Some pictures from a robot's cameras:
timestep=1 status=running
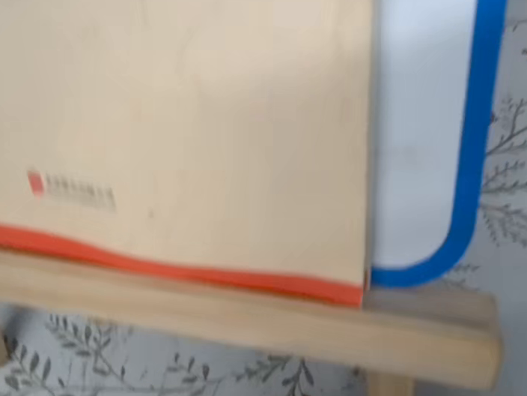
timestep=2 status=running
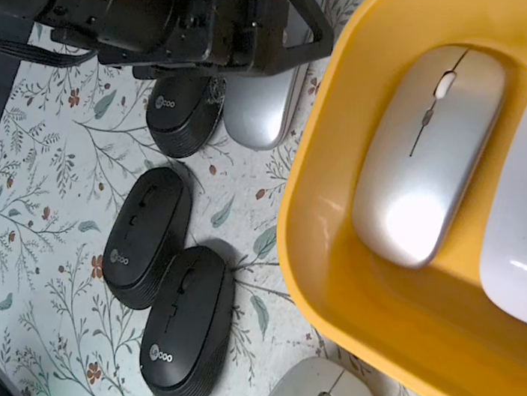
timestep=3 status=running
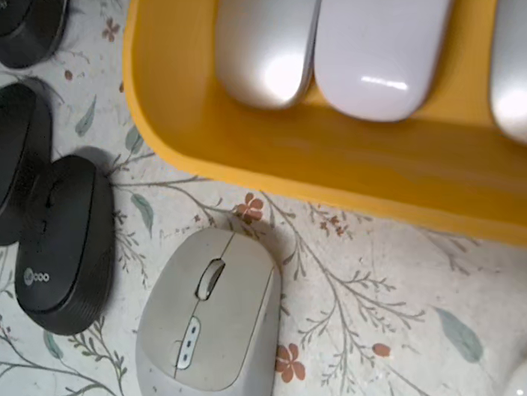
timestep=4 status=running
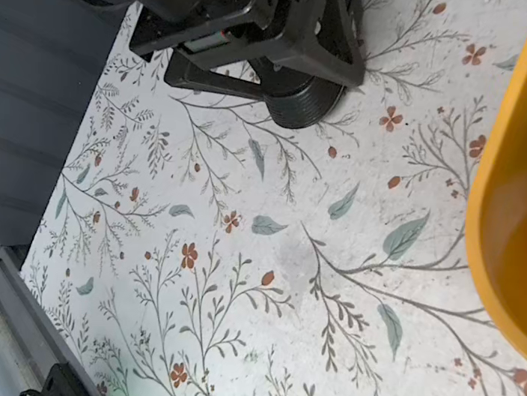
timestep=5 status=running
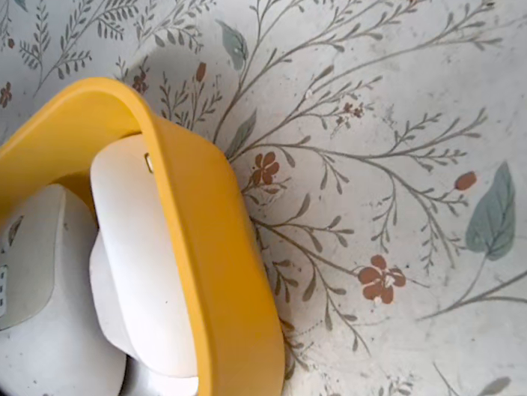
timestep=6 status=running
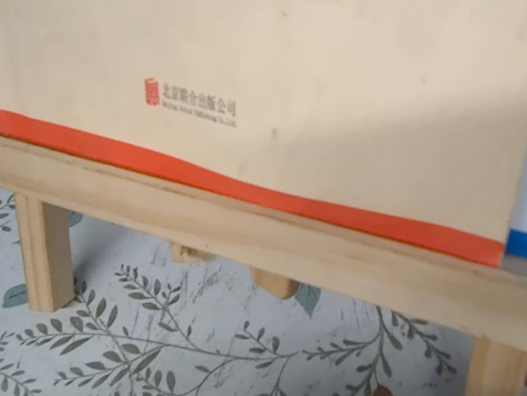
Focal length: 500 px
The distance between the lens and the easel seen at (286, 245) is 0.130 m.
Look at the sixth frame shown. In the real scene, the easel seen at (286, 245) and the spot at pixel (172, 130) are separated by 0.042 m, point to point.
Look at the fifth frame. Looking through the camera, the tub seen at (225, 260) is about 0.200 m away.
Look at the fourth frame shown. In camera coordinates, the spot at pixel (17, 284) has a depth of 0.558 m.
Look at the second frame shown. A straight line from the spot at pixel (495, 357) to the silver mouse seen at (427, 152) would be 0.097 m long.
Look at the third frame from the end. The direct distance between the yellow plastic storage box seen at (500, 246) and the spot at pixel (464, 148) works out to 0.087 m.
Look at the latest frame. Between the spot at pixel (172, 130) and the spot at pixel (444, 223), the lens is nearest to the spot at pixel (444, 223).
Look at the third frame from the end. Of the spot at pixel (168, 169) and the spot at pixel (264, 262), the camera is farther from the spot at pixel (168, 169).
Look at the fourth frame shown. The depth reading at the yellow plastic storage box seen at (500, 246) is 0.177 m.
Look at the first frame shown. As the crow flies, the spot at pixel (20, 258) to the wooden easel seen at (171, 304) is 0.052 m.
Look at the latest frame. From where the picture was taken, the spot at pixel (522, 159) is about 0.095 m away.
